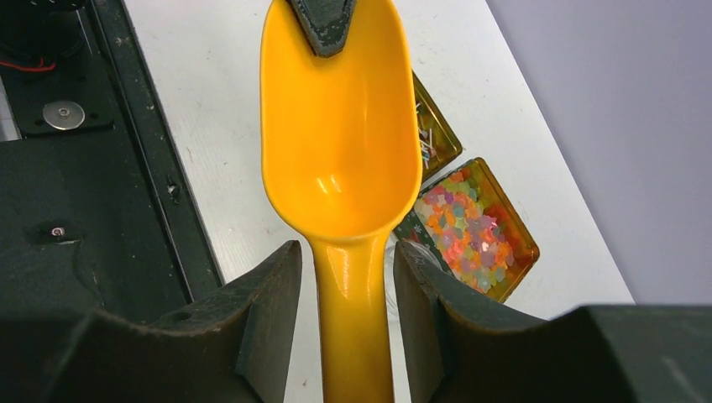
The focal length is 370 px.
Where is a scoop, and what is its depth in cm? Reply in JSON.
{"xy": [342, 163], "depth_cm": 14.7}
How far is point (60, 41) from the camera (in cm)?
32.2
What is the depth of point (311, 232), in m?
0.119
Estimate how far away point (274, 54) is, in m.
0.144
